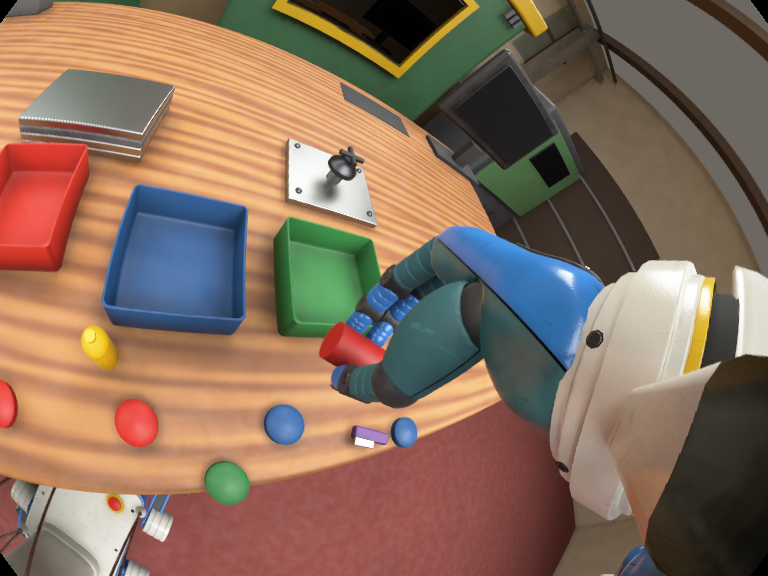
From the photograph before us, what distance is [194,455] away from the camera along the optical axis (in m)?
0.18

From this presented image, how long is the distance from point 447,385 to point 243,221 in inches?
15.96

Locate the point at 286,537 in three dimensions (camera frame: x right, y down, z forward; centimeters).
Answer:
(-36.2, 92.6, 70.6)

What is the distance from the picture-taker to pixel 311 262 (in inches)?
14.98

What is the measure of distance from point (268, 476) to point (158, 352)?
0.535ft

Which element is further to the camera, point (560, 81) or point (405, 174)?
point (560, 81)

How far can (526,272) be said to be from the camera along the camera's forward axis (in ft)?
0.23

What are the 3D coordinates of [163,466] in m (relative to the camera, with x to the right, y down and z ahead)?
(-0.197, 0.160, 0.159)

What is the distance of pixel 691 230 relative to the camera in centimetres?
175.4

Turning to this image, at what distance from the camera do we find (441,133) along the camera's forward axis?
2.51 m

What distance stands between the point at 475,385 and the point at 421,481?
1.07 m

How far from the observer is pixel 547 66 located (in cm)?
224.5

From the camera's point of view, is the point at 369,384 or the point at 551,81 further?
the point at 551,81

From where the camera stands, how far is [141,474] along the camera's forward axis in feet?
0.46

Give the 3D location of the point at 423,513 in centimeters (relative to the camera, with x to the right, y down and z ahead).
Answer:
(20.4, 116.6, 111.6)

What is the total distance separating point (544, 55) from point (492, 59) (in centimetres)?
301.0

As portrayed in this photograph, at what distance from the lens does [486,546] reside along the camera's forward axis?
1226mm

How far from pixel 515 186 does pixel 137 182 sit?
287.9cm

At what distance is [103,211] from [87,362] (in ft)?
0.56

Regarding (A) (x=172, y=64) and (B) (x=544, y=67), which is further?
(B) (x=544, y=67)

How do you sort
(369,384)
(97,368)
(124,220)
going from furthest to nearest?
1. (124,220)
2. (97,368)
3. (369,384)

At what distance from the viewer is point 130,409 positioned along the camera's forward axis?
15.4cm

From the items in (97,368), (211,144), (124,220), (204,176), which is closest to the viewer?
(97,368)
